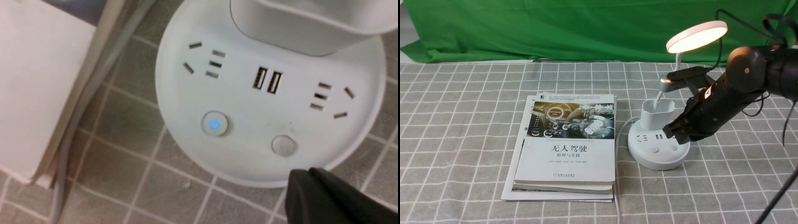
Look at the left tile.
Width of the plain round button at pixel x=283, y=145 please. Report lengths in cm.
1.5 centimeters
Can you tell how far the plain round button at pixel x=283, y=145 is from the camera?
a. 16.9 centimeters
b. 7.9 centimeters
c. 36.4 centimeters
a
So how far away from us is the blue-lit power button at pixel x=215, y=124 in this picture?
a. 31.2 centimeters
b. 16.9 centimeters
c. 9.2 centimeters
b
